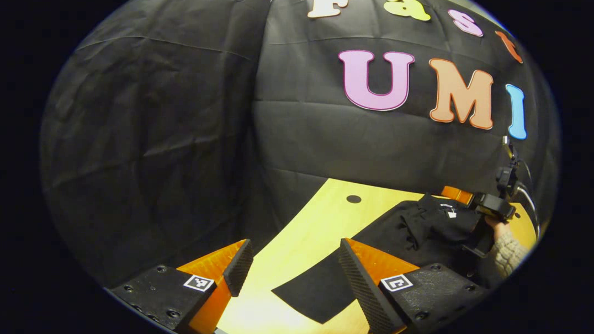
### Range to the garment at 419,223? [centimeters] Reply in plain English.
Somewhere near 36.3 cm.

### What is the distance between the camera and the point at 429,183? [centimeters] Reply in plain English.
Close to 59.2 cm.

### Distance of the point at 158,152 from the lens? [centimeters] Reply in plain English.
About 38.8 cm.

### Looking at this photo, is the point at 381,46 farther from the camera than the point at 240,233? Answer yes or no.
no

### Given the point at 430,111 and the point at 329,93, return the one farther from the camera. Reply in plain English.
The point at 329,93 is more distant.

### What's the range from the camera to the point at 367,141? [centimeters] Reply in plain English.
67.5 cm, roughly.

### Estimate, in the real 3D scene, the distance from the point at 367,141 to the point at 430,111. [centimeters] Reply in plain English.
Around 31.0 cm.

